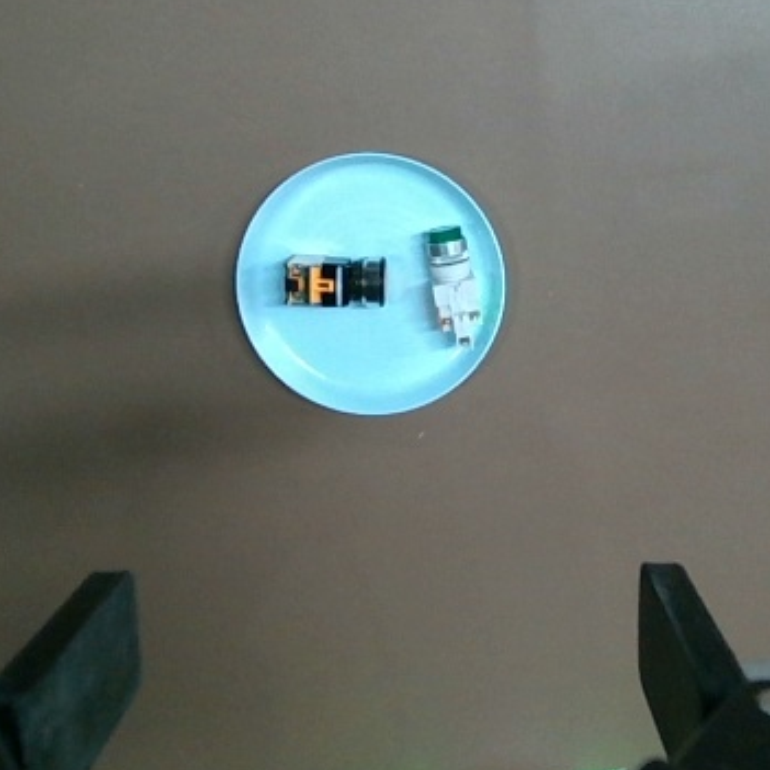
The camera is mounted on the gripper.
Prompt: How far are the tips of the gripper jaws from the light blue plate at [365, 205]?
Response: 438 mm

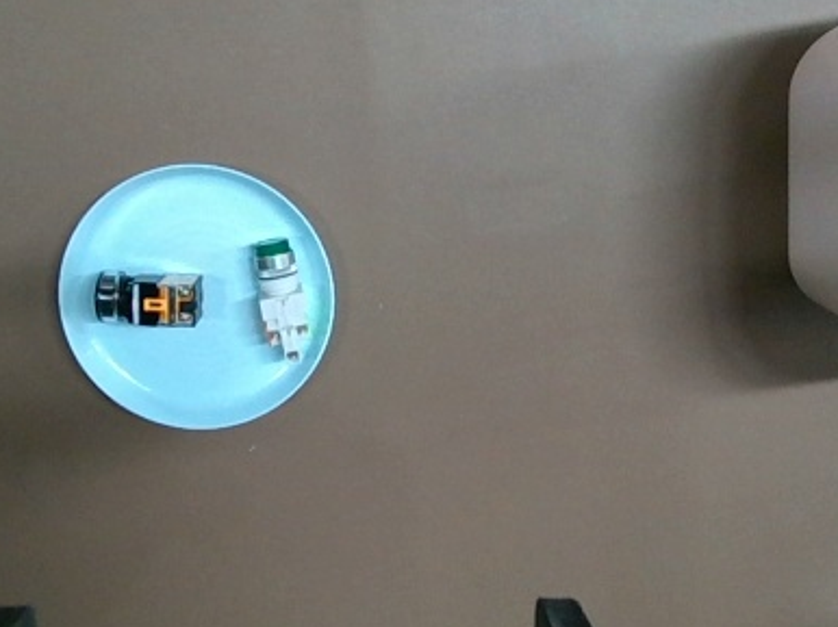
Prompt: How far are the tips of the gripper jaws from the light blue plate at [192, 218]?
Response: 430 mm

